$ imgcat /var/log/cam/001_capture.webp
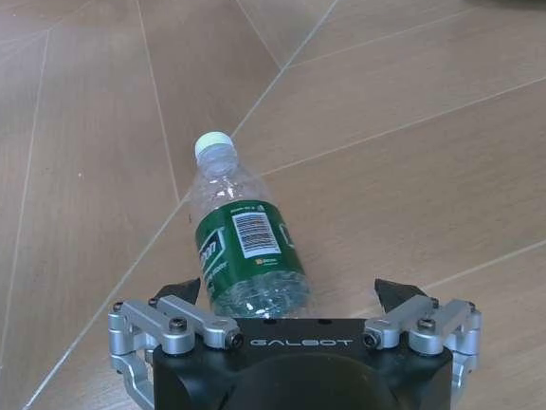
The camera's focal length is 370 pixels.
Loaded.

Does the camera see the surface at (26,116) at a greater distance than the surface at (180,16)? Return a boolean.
False
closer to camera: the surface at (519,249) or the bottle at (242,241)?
The bottle at (242,241)
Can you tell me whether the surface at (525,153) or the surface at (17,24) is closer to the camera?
The surface at (525,153)
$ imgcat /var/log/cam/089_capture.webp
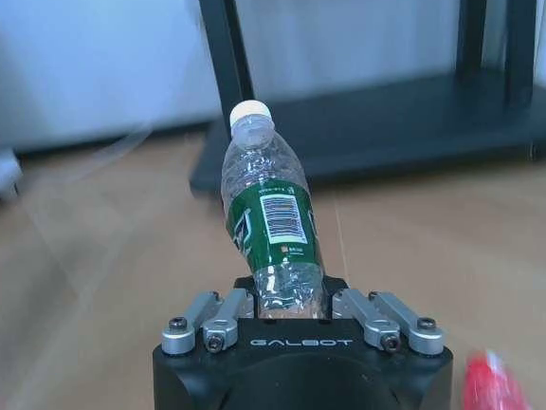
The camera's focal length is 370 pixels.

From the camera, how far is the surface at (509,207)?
55.0 centimeters
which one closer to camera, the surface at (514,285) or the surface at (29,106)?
The surface at (514,285)
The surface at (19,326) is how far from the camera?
50.3 centimeters
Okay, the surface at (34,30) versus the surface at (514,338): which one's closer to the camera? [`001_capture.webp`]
The surface at (514,338)
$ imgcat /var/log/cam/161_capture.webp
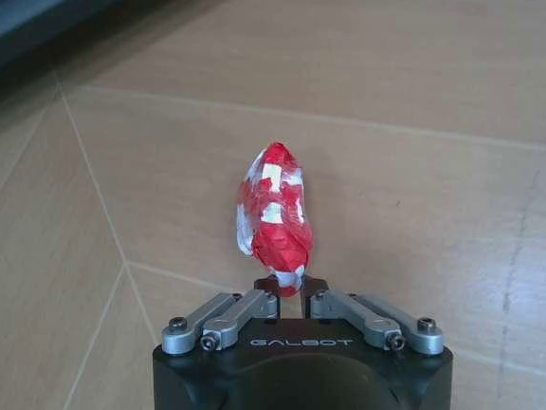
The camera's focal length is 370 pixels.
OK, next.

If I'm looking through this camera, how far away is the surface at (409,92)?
28.5 centimeters
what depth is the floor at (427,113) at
27.5 centimeters
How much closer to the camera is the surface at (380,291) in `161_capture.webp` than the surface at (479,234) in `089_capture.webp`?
27.6 centimeters
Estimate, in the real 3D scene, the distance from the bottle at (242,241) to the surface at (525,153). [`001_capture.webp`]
24.3 centimeters
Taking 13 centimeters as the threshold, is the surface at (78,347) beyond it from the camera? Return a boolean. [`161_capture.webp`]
True
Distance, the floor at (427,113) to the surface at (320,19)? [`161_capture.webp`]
13.2 centimeters
